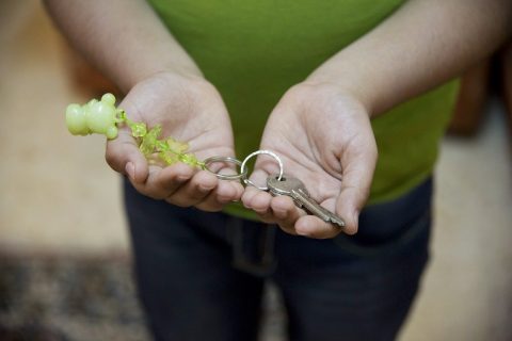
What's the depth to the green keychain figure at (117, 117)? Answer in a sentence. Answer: Relative to the camera, the green keychain figure at (117, 117) sits at a depth of 27.6 in.
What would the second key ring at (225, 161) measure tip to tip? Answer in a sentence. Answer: At its longest, the second key ring at (225, 161) measures roughly 1.2 in.
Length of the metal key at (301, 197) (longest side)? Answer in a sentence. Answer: In the real world, the longest dimension of the metal key at (301, 197) is about 2.2 in.
